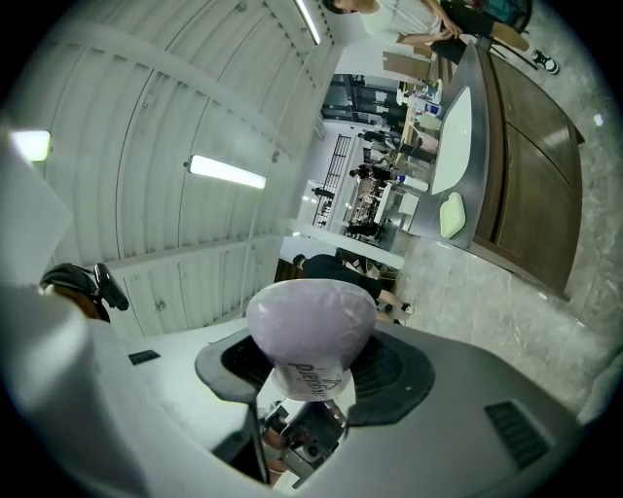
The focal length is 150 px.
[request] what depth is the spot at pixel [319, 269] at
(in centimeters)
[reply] 174.1
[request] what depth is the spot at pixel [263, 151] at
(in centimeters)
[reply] 217.5
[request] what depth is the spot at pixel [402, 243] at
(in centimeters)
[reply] 259.0
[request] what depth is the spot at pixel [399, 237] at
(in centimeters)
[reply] 260.2
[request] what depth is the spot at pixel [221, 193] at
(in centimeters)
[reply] 180.6
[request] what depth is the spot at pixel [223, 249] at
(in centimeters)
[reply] 199.0
